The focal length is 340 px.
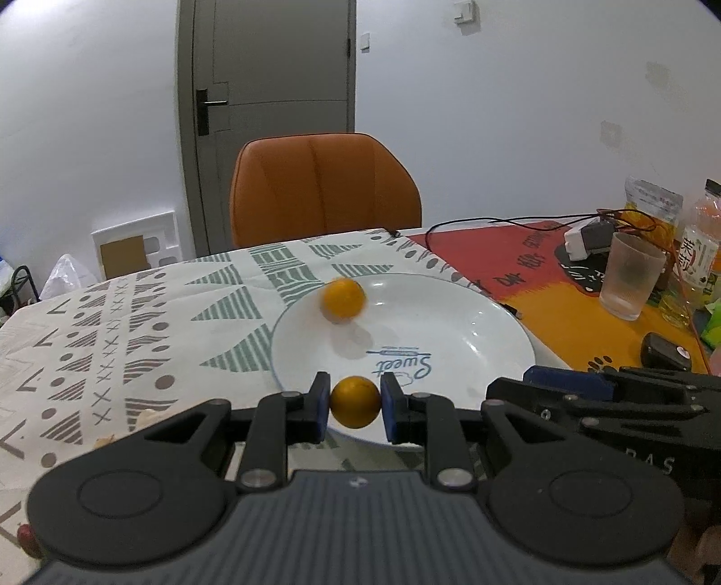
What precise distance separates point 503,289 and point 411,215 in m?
0.46

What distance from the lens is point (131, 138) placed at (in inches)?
45.56

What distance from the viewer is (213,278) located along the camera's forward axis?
401 mm

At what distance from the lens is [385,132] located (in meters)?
1.39

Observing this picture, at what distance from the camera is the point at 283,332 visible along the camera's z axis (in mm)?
261

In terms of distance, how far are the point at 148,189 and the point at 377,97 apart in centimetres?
116.8

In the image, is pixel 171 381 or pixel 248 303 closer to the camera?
pixel 171 381

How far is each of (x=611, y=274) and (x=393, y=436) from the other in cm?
42.6

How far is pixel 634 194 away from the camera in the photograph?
50.0 cm

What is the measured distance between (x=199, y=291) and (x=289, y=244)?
6.89 inches

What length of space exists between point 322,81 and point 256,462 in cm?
179.1

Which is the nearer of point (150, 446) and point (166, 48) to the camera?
point (150, 446)

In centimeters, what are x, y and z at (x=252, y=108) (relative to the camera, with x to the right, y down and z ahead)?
(-50.4, -92.0, 135.7)

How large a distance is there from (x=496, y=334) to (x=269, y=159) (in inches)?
24.24

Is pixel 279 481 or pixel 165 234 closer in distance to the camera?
pixel 279 481

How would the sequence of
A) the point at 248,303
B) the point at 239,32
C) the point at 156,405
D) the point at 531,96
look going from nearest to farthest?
the point at 156,405
the point at 248,303
the point at 531,96
the point at 239,32

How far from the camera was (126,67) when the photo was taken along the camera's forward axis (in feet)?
3.17

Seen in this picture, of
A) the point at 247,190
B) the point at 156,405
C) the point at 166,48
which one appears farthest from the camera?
the point at 166,48

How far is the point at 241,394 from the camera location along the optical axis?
24.4 cm

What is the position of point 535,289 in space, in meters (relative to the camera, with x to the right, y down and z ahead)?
(0.244, -0.016, 0.414)

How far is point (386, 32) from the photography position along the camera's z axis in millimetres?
1134

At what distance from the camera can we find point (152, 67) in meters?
1.03

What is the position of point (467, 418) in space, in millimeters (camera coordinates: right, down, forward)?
(33, 36, 93)
